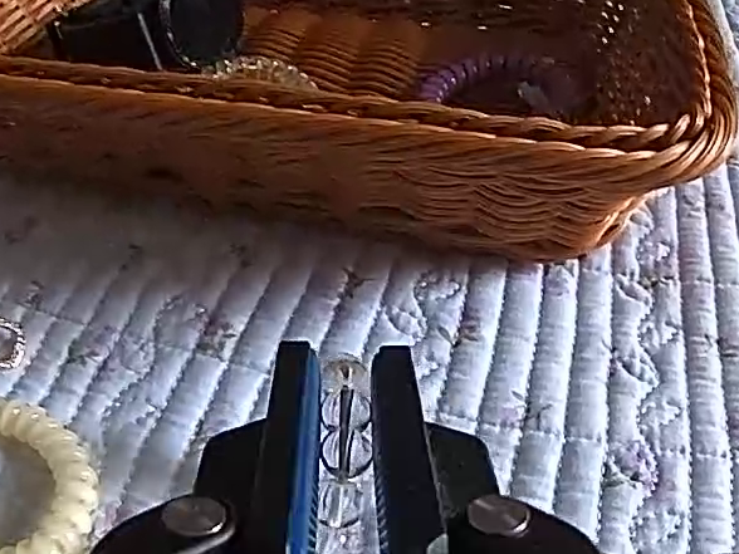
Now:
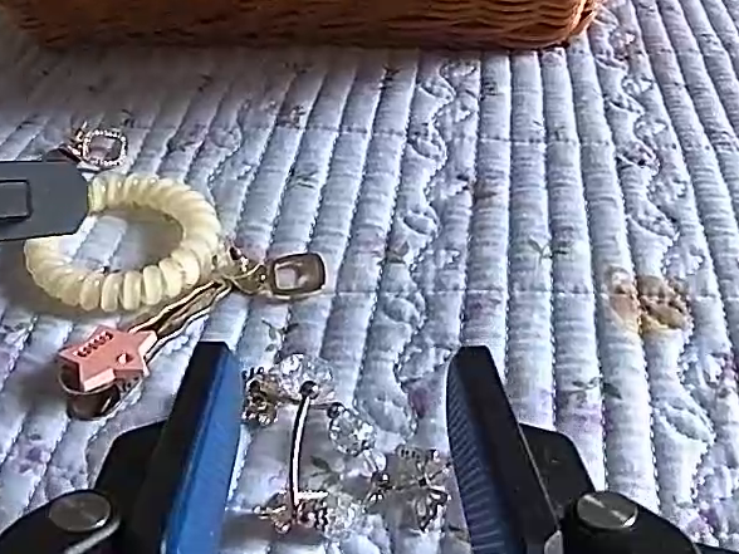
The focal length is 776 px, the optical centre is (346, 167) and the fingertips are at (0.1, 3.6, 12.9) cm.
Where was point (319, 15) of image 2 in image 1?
[281, 191]
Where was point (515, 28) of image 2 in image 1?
[518, 242]
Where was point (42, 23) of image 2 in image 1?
out of view
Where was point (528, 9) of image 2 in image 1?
[535, 228]
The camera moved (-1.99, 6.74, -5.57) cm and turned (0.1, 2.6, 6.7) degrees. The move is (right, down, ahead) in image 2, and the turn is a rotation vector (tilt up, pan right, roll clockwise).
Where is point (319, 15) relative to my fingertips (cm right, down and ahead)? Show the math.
Match in image 1: (281, 191)
Lens distortion: small
With the camera's turn undone = (281, 191) rotated by (-0.1, -2.6, -6.7) degrees = (249, 202)
Disparity in y = 202 − 15 = 187 px
Pixels from centre = 202 − 167 = 35 px
Depth = (focal length × move down − pixels from centre × move ahead) / disparity = (776 × 6.74 − 35 × (-5.57)) / 187 = (5230.24 − (-194.95)) / 187 = 5425.19 / 187 = 29.0 cm
Right of the camera = (x − centre x) × depth / focal length = (319 − 346) × 29.0 / 776 = -1.0 cm
Down from the camera = (y − centre y) × depth / focal length = (15 − 167) × 29.0 / 776 = -5.7 cm
Offset = (right, down, depth) − fingertips = (-1.0, -5.7, 29.0) − (0.1, 3.6, 12.9) = (-1.1, -9.3, 16.1) cm
Between the fingers? no
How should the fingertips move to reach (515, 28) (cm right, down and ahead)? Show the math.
Match in image 1: (518, 242)
Lens distortion: small
With the camera's turn undone = (518, 242) rotated by (-0.1, -2.6, -6.7) degrees = (489, 224)
Disparity in y = 224 − 28 = 196 px
Pixels from centre = 224 − 167 = 57 px
Depth = (focal length × move down − pixels from centre × move ahead) / disparity = (776 × 6.74 − 57 × (-5.57)) / 196 = (5230.24 − (-317.49)) / 196 = 5547.73 / 196 = 28.3 cm
Right of the camera ≈ 6.3 cm
Down from the camera ≈ -5.2 cm
Offset = (right, down, depth) − fingertips = (6.3, -5.2, 28.3) − (0.1, 3.6, 12.9) = (6.2, -8.8, 15.4) cm
Between the fingers? no
